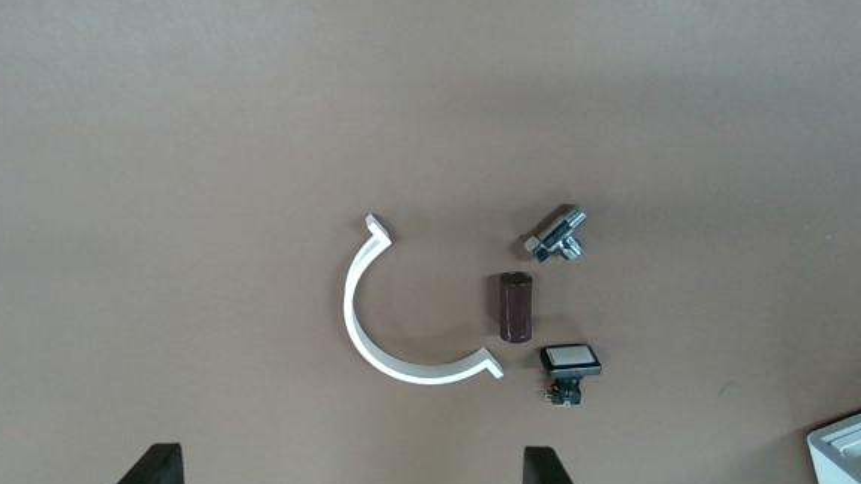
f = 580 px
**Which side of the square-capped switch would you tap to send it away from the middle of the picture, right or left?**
Left

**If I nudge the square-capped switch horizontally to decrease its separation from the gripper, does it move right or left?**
Left

